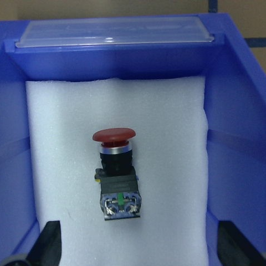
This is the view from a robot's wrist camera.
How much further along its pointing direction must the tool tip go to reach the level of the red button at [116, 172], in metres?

0.072 m along the approach axis.

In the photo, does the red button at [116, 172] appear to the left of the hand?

Yes

